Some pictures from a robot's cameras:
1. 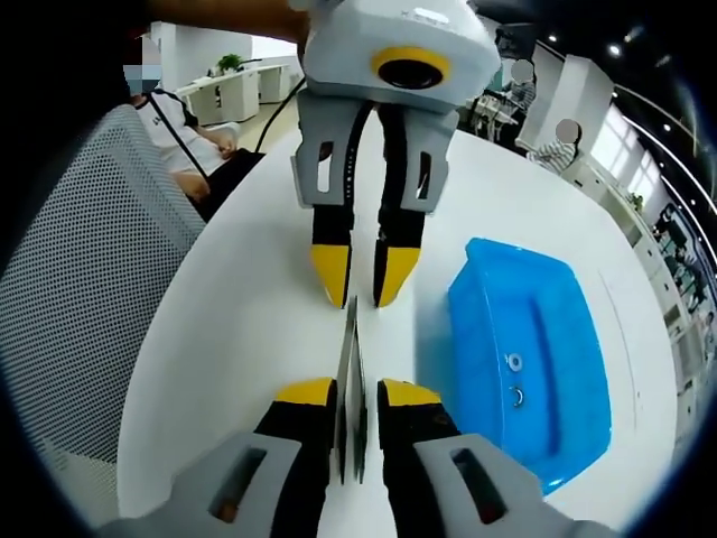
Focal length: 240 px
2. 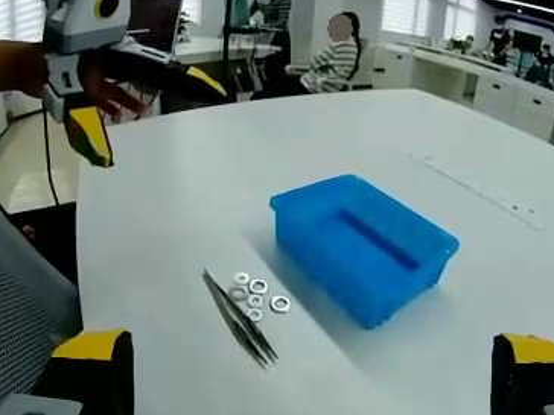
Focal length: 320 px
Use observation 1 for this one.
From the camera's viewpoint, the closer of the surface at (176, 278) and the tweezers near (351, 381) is the tweezers near (351, 381).
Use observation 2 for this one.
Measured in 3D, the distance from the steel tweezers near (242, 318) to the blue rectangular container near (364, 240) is 17 centimetres.
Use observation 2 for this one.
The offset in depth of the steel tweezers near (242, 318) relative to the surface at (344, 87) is -183 centimetres.
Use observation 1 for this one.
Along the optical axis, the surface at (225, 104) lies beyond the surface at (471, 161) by 180 centimetres.
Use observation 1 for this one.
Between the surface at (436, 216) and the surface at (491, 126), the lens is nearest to the surface at (436, 216).
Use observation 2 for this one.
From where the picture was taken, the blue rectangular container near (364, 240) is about 36 centimetres away.
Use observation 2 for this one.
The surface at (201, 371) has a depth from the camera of 23 centimetres.
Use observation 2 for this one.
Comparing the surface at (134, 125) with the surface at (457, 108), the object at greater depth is the surface at (457, 108).
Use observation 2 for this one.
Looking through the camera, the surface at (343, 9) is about 351 centimetres away.
